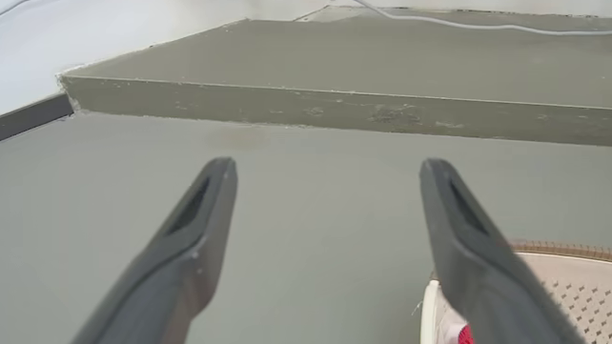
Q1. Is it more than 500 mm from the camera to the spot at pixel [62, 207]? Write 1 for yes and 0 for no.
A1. 1

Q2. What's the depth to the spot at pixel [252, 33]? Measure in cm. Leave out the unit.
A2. 89.8

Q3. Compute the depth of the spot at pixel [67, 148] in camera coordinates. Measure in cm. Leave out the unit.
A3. 78.6

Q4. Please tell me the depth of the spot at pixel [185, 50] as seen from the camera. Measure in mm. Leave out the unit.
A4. 856

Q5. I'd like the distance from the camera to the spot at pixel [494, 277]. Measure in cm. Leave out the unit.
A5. 7.7

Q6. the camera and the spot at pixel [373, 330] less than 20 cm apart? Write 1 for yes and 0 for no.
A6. 0

